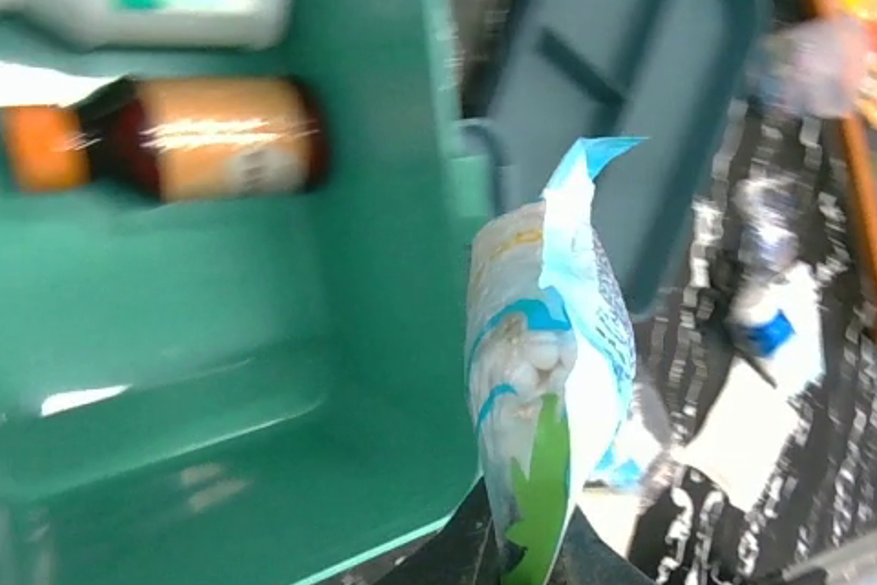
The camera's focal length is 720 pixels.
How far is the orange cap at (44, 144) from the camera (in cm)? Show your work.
True span ≈ 2.5 cm
Endpoints: (37, 107), (53, 189)
Span in the image = √((53 - 37)² + (189 - 107)²) = 84 px
Depth = focal length × true span / span in the image = 720 × 2.5 / 84 = 21.4 cm
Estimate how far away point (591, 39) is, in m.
0.387
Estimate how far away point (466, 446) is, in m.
0.256
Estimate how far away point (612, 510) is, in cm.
47.6
